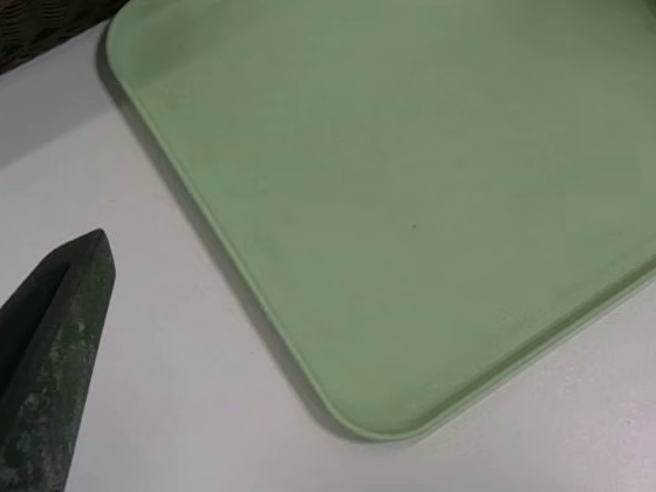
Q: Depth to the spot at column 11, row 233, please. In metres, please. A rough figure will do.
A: 0.38m
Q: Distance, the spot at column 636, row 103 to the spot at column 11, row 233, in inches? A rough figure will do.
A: 13in
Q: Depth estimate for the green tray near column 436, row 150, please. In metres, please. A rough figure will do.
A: 0.40m
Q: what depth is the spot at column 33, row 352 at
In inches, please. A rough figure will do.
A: 4in
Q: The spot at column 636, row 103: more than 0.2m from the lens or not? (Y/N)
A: Y
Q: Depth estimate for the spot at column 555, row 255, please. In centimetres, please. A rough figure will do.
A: 38cm
